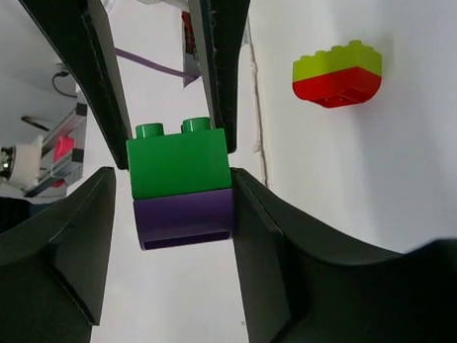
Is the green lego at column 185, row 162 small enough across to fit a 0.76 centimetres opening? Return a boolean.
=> False
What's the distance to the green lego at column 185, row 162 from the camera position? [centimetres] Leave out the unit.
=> 12.4
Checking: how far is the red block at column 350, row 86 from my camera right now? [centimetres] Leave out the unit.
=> 29.1
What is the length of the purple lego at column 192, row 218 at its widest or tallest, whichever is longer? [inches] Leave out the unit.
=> 1.2
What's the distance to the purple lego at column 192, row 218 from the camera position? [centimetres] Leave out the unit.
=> 12.5
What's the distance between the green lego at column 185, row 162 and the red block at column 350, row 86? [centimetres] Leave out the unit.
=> 21.3
